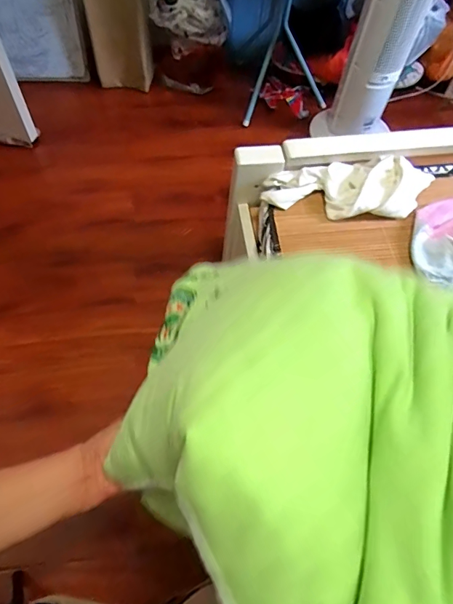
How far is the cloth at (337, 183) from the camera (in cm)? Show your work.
Edges: (261, 190), (428, 186)
Actual size ≈ 32.6 cm
Apparent size = sqrt((428 - 261)^2 + (190 - 186)^2) = 167 px
Focal length ≈ 420 px
Distance = focal length * actual size / apparent size = 420 * 32.6 / 167 = 82.0 cm
